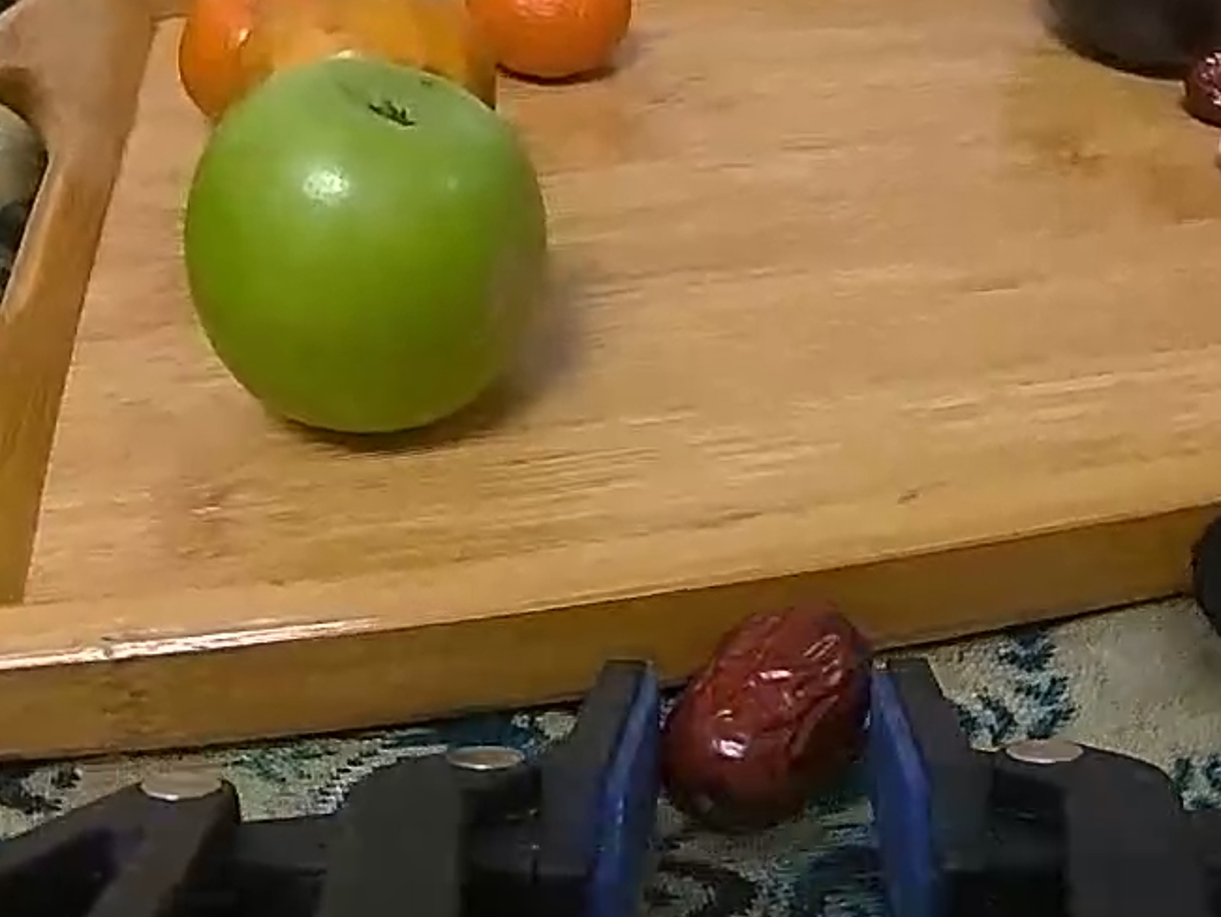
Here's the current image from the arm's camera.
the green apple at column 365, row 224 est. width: 59 mm
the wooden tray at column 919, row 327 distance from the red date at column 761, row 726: 112 mm
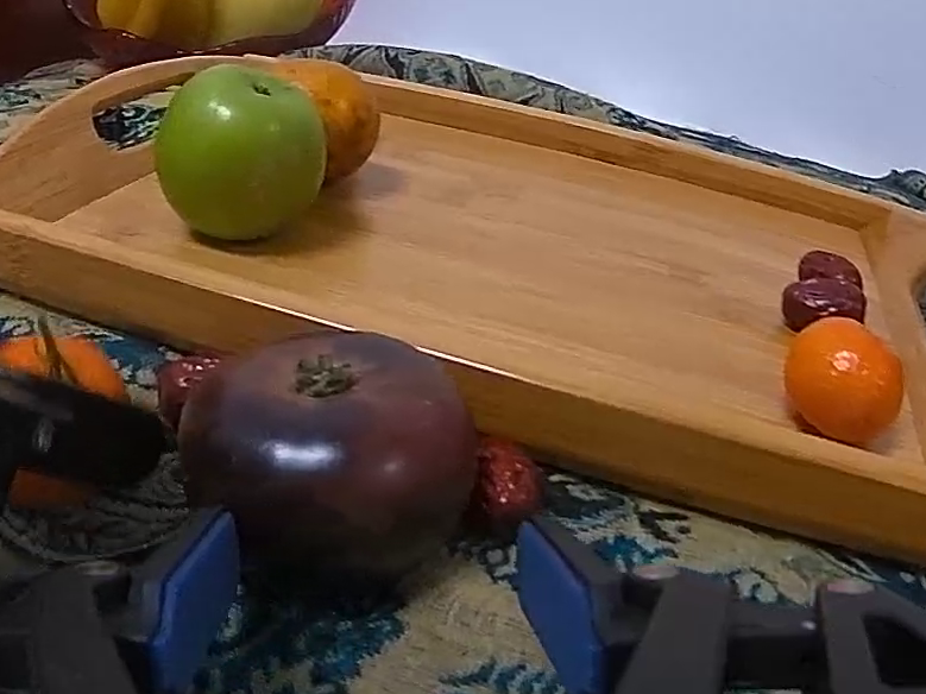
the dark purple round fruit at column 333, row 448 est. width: 63 mm
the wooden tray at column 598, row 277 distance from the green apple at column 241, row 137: 135 mm
